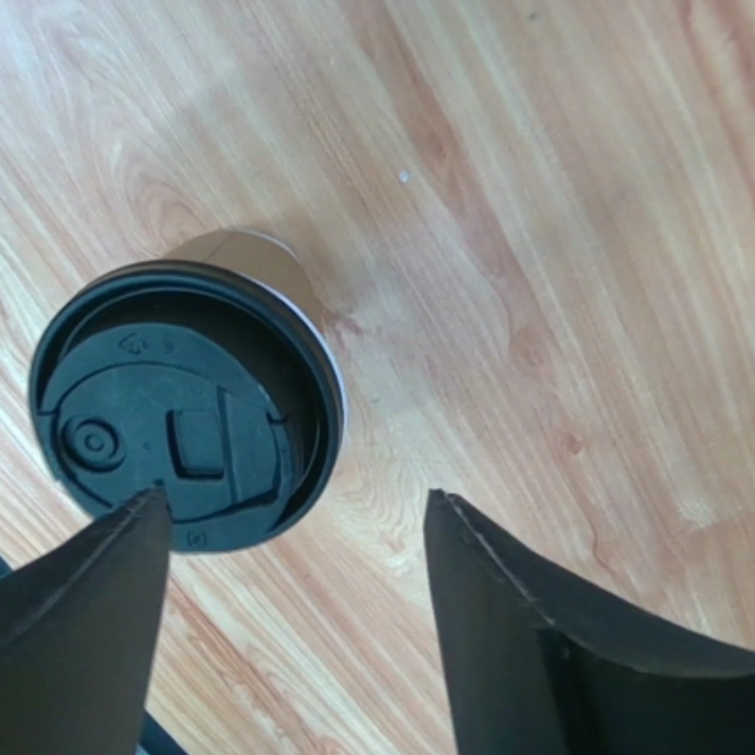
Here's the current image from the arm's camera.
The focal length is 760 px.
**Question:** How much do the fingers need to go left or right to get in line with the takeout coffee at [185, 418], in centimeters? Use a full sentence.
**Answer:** To be in line with the takeout coffee at [185, 418], the fingertips should slide 3 centimeters to the left.

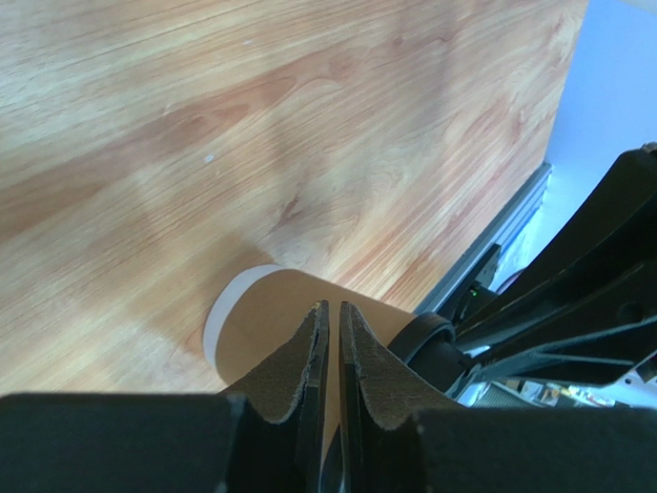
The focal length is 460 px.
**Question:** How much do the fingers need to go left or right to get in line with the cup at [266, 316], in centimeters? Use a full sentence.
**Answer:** To be in line with the cup at [266, 316], the fingertips should slide 3 centimeters to the left.

